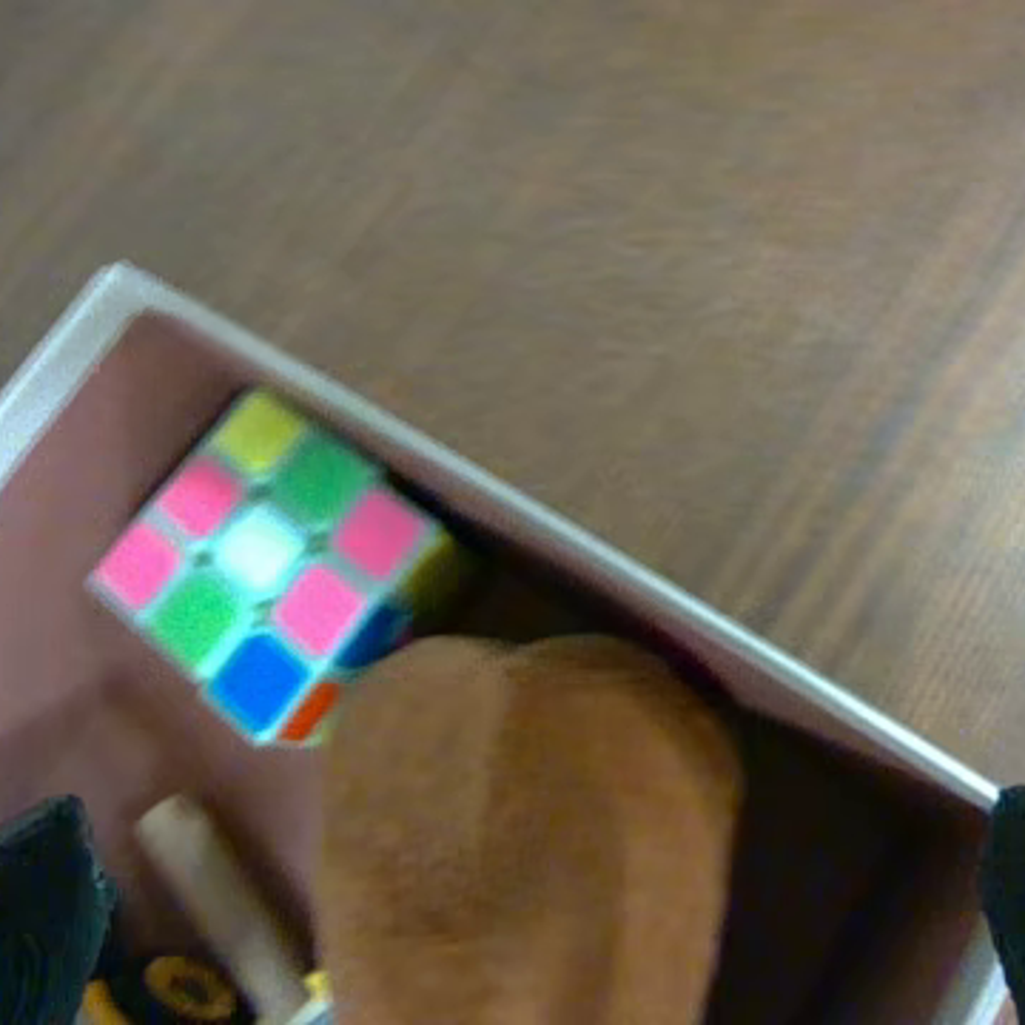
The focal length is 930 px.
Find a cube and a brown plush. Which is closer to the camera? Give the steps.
Cube: pixel (280, 568), depth ~ 19.3 cm
Brown plush: pixel (533, 764), depth ~ 14.7 cm
Comparison: 14.7 < 19.3
Answer: brown plush
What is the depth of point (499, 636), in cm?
23.8
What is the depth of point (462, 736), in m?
0.153
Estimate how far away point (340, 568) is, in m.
0.191
